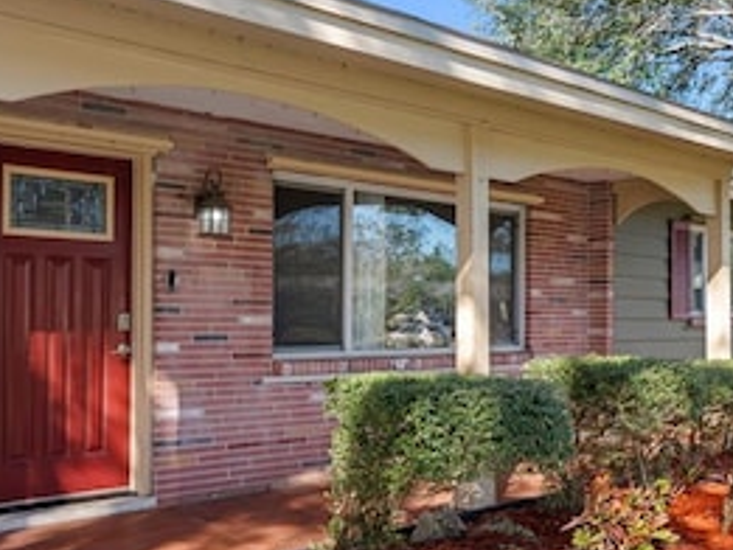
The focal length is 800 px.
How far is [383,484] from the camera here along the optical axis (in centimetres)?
363

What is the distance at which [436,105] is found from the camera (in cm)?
460

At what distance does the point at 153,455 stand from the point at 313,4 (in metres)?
2.78

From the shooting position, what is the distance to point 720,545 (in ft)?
12.8

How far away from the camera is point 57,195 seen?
4.63 m

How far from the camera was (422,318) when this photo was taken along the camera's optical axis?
21.2ft

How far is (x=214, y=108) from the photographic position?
490cm

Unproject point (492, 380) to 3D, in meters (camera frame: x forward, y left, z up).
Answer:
(4.06, -0.63, -0.53)

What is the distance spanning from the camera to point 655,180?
610 cm

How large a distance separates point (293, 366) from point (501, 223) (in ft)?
8.63

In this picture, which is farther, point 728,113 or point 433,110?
point 728,113

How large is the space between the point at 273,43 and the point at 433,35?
889 mm

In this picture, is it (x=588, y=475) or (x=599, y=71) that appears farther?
(x=599, y=71)

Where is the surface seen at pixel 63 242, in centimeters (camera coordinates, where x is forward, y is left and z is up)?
(460, 176, 19)

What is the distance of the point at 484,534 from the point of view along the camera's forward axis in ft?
13.3

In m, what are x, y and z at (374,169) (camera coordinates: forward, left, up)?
(5.99, -0.05, 0.77)

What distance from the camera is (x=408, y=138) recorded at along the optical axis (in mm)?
4512

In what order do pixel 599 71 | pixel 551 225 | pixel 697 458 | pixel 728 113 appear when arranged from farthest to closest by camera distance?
pixel 728 113, pixel 599 71, pixel 551 225, pixel 697 458

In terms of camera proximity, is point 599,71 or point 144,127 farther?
point 599,71

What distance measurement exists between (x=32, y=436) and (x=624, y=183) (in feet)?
18.2

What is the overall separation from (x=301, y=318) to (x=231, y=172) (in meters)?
1.16

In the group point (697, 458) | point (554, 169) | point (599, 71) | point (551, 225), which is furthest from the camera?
point (599, 71)

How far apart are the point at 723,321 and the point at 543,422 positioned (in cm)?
341
